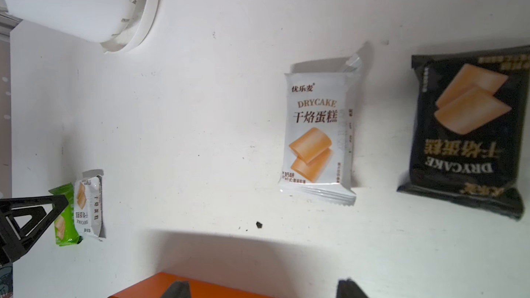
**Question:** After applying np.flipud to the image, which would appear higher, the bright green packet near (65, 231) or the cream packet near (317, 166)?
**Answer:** the bright green packet

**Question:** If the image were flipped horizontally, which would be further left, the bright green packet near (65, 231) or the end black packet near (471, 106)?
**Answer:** the end black packet

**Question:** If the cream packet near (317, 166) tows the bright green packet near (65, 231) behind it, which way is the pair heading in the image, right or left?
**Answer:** right

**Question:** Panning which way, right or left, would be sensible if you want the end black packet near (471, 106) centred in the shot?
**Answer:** right

